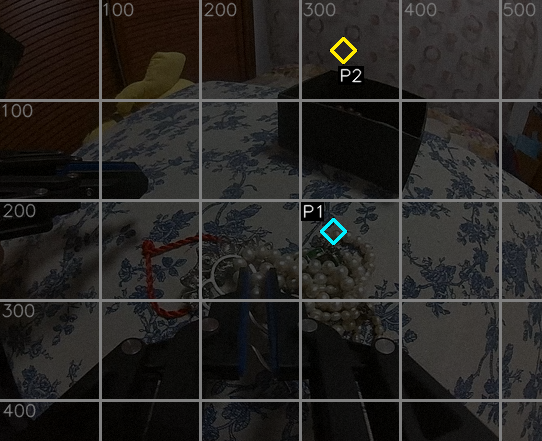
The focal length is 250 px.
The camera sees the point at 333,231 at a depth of 6.4 in.
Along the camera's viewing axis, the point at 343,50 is 63.6 in out.
